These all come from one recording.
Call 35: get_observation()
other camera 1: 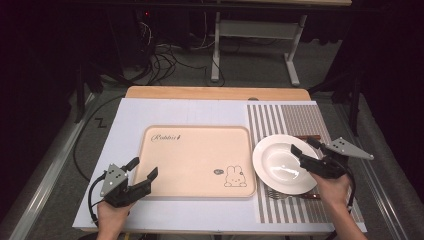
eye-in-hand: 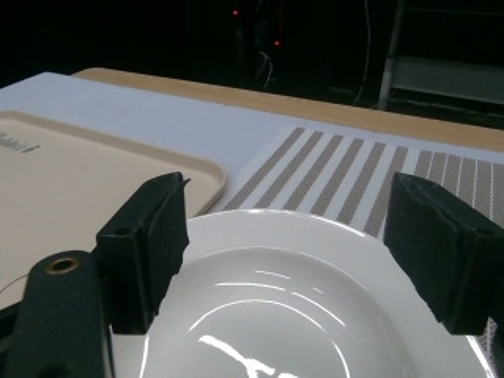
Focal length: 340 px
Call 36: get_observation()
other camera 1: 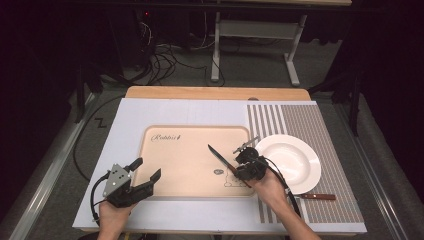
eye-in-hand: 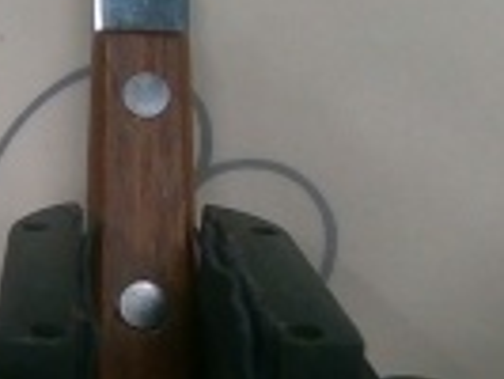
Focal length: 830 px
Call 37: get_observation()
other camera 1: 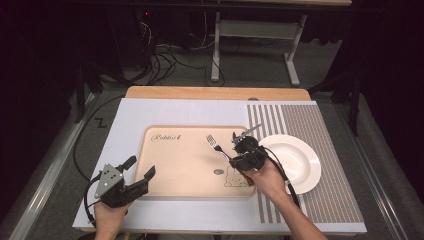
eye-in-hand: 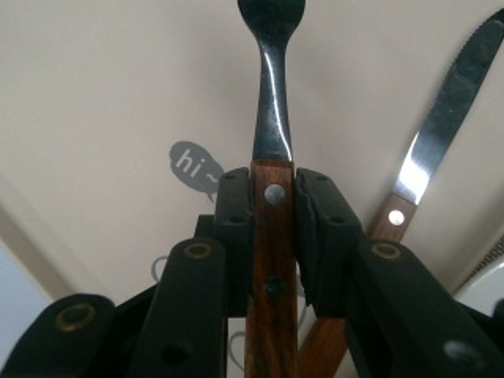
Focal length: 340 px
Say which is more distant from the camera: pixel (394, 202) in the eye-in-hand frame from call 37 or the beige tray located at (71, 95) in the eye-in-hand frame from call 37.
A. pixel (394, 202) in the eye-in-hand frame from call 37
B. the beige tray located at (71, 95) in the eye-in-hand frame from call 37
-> B
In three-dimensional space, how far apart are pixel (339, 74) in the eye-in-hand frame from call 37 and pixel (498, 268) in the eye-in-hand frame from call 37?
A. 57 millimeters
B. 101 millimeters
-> B
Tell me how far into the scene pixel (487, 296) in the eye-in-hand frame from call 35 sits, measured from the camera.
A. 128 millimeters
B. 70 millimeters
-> B
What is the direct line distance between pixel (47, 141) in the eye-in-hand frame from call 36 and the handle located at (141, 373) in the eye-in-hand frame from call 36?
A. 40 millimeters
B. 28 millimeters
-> A
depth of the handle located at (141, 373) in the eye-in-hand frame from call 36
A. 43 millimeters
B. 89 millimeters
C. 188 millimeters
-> B
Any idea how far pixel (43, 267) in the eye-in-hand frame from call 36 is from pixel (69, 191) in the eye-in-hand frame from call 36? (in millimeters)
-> 28 millimeters
